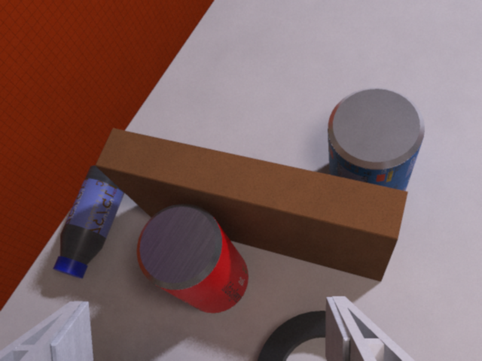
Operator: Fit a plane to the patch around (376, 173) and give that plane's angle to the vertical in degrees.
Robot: 0 deg.
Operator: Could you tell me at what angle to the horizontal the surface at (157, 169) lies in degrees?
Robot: 0 deg.
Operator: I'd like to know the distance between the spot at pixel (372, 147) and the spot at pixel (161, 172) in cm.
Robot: 16.3 cm.
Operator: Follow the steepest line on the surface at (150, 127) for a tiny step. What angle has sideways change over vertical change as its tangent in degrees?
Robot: 90 deg.
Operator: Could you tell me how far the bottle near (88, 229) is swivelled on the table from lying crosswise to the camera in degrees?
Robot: 73 deg.
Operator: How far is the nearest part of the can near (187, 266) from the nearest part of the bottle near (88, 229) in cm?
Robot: 8.5 cm.
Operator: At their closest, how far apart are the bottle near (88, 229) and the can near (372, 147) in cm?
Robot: 20.8 cm.
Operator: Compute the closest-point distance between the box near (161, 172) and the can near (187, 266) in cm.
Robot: 0.7 cm.
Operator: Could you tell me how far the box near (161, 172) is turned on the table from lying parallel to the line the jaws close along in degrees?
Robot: 19 deg.
